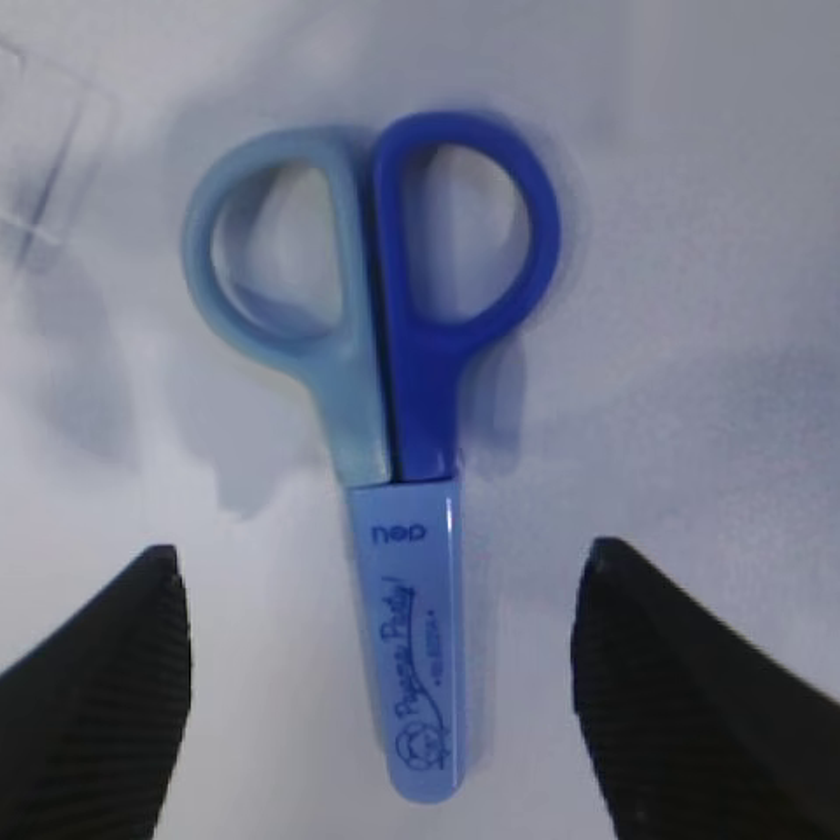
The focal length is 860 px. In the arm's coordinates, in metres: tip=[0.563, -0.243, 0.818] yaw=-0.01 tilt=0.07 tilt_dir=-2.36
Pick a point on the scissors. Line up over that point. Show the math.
Scissors: pixel (384, 375)
Where the gripper would land: (380, 499)
Offset right in the picture: about 0.000 m
Offset up in the picture: about 0.019 m
Picture right, in the arm's axes = (cos(yaw), sin(yaw)) = (cos(-0.01), sin(-0.01)) = (1.000, -0.010)
Picture up, in the arm's axes = (-sin(yaw), cos(yaw)) = (0.010, 1.000)
Move = offset right * picture right + offset up * picture up = 0.000 * (1.000, -0.010) + 0.019 * (0.010, 1.000) = (0.000, 0.019) m
Target = tip + move = (0.563, -0.243) + (0.000, 0.019) = (0.563, -0.224) m
Length of the move = sqrt(0.000^2 + 0.019^2) = 0.019 m
Already lined up (within 0.02 m)? 0.019 < 0.02, so yes
